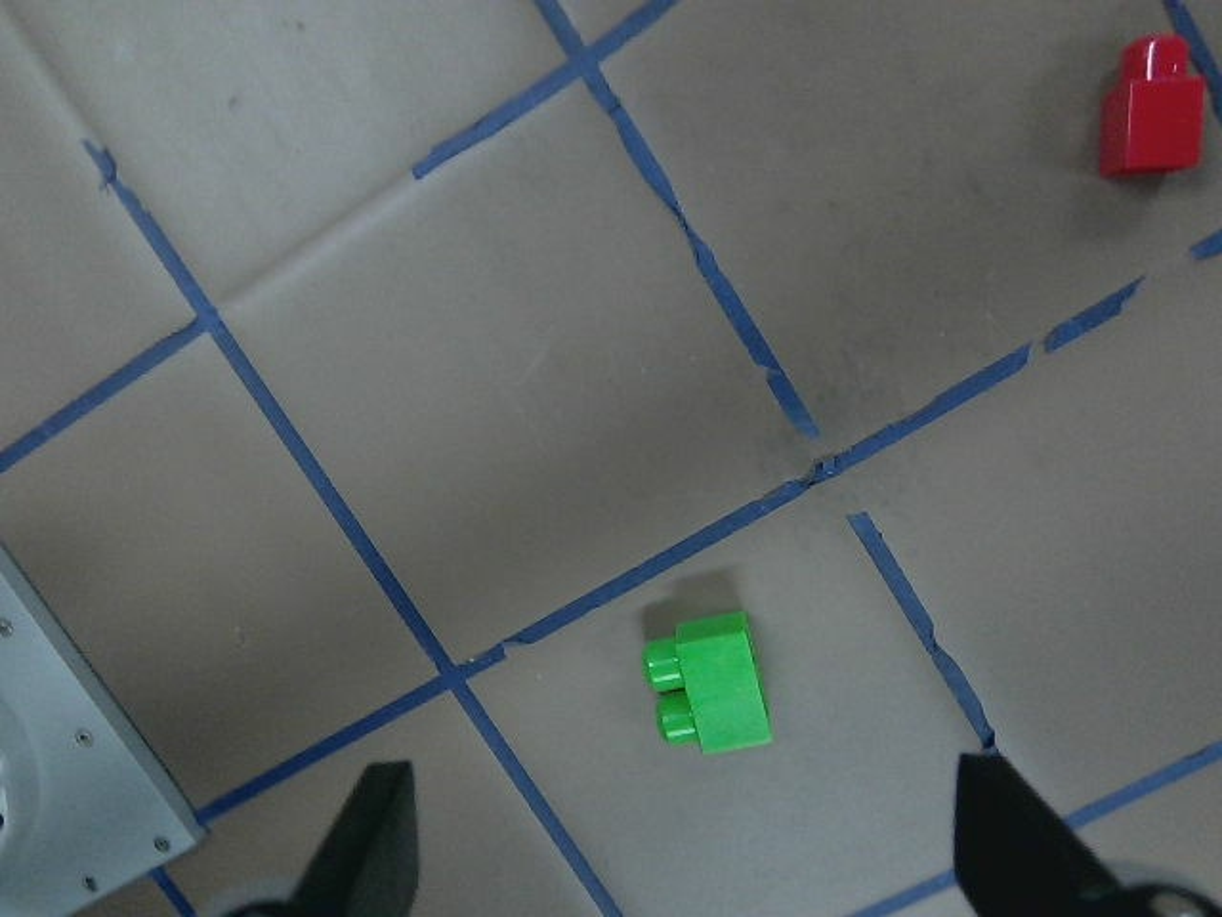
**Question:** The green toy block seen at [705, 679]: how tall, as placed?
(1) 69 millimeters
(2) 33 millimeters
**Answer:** 2

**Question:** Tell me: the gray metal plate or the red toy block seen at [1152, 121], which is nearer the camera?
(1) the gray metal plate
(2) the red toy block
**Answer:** 2

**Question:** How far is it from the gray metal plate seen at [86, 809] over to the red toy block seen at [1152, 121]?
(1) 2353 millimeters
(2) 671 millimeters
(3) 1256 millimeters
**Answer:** 2

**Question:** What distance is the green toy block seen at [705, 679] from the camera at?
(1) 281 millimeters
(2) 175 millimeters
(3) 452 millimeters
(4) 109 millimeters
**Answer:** 3

